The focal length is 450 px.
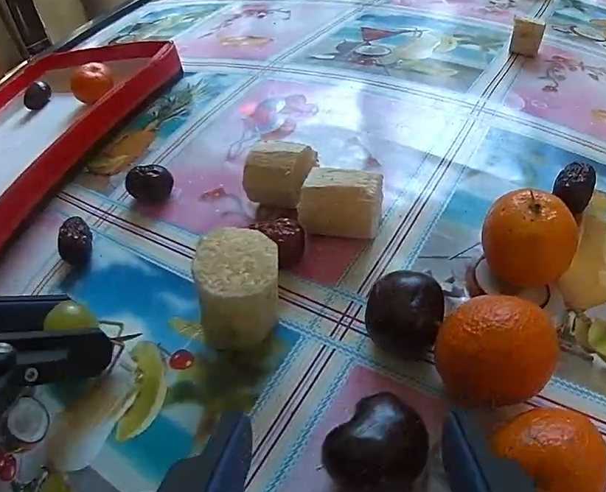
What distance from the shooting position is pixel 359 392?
139 millimetres

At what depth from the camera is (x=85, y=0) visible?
172.8 cm

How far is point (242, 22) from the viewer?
37.8cm

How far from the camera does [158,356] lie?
0.527 feet

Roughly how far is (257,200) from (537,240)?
115 millimetres

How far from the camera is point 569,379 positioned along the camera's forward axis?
12.6 centimetres

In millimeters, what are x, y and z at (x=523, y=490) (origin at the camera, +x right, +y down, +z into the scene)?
(42, 47, 71)

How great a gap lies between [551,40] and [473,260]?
0.244 meters

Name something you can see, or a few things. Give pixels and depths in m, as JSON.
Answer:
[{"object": "orange", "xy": [553, 456], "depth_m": 0.088}, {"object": "dark plum", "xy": [376, 448], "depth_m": 0.108}]

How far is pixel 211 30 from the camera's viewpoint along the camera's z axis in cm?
37.9

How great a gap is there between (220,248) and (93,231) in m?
0.109

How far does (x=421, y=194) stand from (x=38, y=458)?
191 mm

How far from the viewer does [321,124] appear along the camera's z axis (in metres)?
0.238

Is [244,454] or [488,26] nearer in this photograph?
[244,454]

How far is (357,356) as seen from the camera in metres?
0.148

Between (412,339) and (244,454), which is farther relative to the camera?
(412,339)

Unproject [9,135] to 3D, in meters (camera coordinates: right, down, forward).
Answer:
(-0.251, -0.103, 0.323)

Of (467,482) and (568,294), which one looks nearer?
(467,482)
